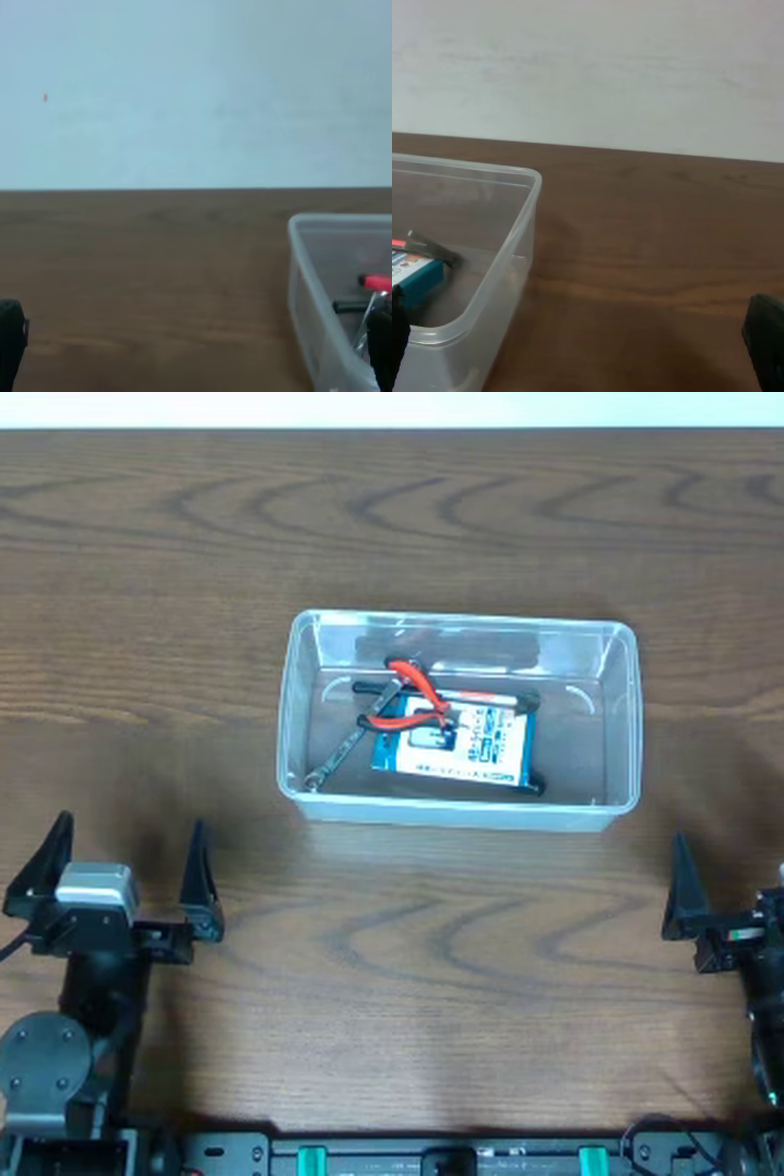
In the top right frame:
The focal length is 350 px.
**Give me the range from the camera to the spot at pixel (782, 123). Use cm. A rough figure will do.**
57 cm, roughly.

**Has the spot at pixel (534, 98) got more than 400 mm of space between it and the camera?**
yes

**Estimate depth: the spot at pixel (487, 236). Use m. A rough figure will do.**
That's 0.36 m.

